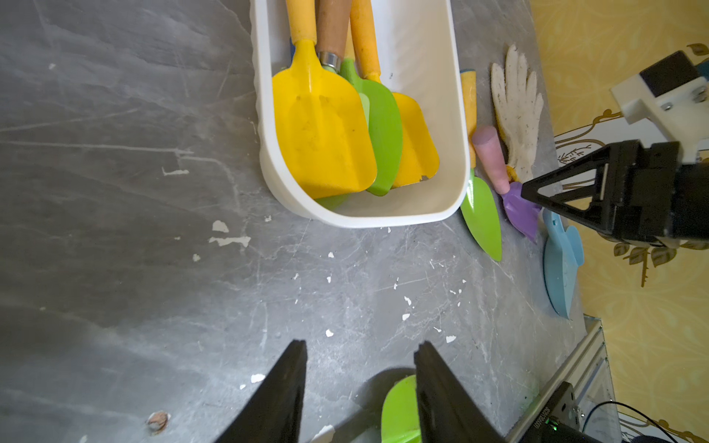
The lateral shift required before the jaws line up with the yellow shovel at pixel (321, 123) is 2.4 cm left.
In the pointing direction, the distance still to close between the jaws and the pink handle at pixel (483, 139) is 21.2 cm.
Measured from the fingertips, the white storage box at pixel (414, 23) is 27.0 cm away.
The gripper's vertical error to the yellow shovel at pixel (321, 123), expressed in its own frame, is 6.2 cm up.
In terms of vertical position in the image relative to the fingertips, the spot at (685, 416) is further down.
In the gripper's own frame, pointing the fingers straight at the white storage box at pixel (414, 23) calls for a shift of 5.7 cm right and 13.4 cm up.
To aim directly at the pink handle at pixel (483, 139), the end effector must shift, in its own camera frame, up.
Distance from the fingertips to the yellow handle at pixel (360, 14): 24.1 cm.
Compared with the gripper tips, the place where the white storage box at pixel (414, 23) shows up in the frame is higher.
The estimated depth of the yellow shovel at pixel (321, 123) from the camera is 17.9 cm.
